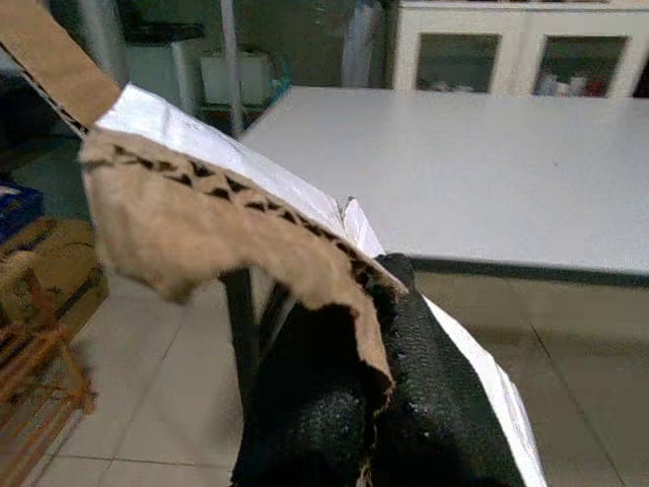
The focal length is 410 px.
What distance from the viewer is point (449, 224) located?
1.272 feet

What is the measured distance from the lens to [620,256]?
13.48 inches

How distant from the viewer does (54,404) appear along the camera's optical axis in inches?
38.59

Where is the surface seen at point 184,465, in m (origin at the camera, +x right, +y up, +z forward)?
(-0.305, -0.487, 0.880)

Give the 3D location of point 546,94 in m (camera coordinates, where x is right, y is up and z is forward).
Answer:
(0.700, 0.458, 1.292)

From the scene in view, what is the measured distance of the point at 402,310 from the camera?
7.1 centimetres

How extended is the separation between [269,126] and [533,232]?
0.455m

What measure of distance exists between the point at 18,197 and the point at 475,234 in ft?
3.543

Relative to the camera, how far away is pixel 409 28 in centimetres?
115.7

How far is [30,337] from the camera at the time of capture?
954 millimetres

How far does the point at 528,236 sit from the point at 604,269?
0.065m

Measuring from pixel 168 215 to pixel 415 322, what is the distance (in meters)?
0.043

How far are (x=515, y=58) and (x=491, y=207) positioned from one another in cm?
98.2

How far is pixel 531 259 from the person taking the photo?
13.28 inches

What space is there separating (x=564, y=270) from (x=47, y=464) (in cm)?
107.4

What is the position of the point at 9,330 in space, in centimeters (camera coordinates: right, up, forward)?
(-69.1, -19.9, 89.4)

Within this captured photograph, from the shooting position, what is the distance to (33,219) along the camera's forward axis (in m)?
1.054

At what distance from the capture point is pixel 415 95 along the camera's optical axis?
903 mm
